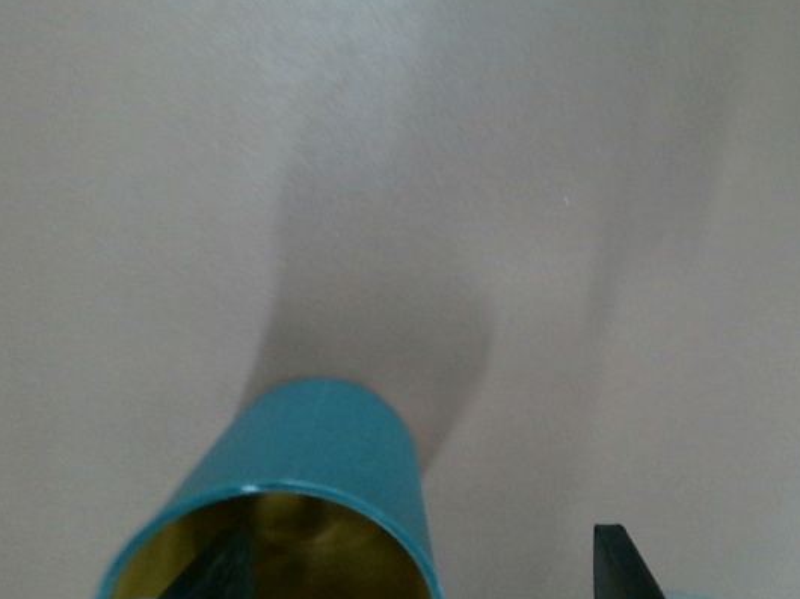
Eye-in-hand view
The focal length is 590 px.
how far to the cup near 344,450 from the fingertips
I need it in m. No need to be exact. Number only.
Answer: 0.04
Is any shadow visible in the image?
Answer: Yes, a shadow is visible.
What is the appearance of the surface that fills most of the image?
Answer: The surface is plain and light grey.
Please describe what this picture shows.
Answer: The picture shows a teal cup with a yellowish-gold interior on a plain grey surface, with the dark tips of a gripper visible at the bottom edge.
